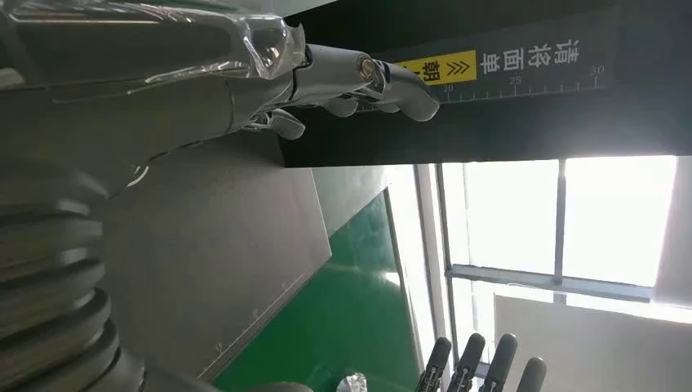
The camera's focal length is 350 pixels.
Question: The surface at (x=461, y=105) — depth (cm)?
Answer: 26.8

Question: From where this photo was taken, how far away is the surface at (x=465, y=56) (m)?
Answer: 0.253

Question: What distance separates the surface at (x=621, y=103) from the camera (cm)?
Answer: 21.8

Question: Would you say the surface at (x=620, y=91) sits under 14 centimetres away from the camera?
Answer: no

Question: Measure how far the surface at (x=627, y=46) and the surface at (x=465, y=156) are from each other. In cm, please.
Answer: 11.8

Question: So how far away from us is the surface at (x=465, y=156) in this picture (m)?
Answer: 0.281

